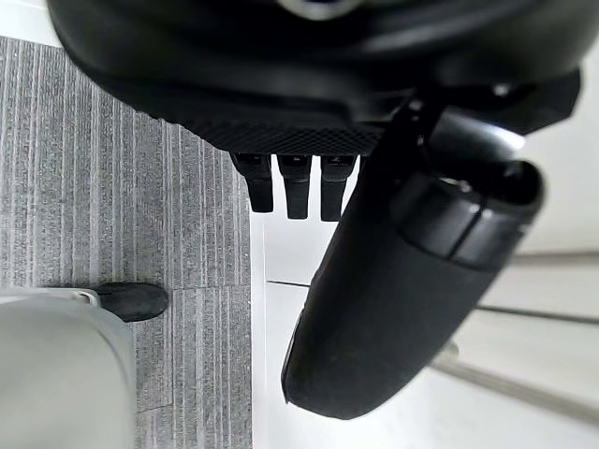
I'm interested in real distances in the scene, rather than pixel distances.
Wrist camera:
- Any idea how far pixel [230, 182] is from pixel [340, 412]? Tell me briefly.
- ~57 cm
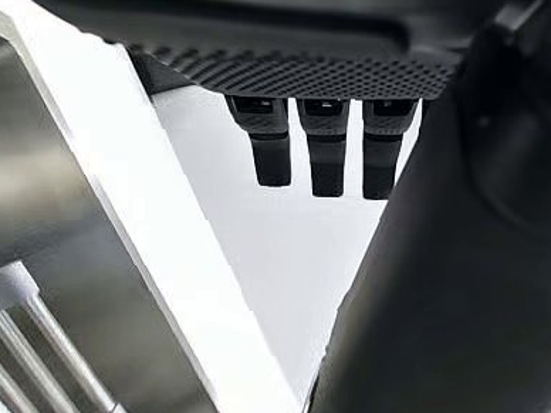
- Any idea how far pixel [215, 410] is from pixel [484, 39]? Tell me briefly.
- ~40 cm
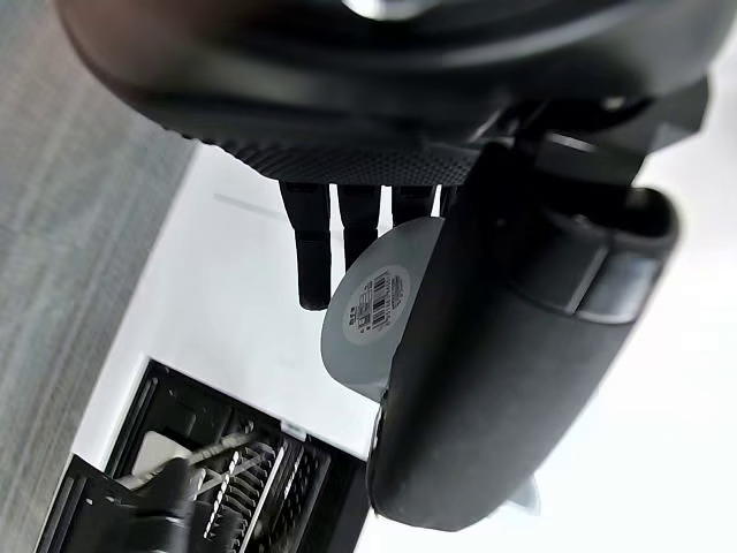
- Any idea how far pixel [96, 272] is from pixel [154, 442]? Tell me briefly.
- ~39 cm
